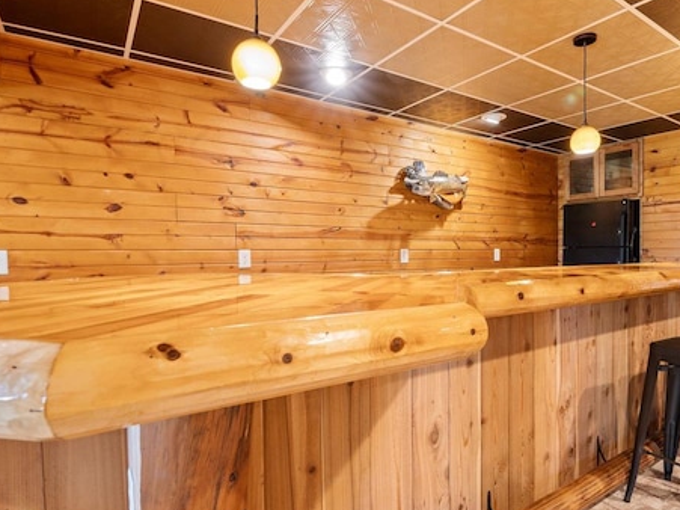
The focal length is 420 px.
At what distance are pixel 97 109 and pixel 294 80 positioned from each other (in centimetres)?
136

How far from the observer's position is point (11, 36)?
8.90ft

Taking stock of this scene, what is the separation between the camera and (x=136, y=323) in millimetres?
605

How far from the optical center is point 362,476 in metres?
1.22

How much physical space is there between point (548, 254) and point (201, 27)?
15.8 ft

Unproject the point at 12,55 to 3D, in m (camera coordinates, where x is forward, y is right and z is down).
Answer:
(2.71, -1.95, -1.21)

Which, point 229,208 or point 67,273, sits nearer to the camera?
point 67,273

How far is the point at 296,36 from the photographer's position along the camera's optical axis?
8.56 feet

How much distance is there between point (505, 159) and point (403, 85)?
228 cm

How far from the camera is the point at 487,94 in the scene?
3460 millimetres

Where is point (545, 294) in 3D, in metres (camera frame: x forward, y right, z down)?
(1.23, 0.63, 0.12)

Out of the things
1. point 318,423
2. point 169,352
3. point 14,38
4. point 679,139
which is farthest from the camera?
point 679,139

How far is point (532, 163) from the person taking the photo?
5.23m

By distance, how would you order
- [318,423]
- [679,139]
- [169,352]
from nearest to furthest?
[169,352]
[318,423]
[679,139]

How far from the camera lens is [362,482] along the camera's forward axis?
123cm

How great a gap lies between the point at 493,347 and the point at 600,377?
34.2 inches

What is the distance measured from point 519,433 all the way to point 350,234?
255 cm

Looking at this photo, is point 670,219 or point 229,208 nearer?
point 229,208

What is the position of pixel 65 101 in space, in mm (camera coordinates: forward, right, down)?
(2855, -1739, -982)

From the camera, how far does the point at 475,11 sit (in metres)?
2.27

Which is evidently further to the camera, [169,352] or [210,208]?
[210,208]

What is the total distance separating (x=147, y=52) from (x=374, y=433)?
2.83 meters

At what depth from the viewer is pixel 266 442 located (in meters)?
1.05
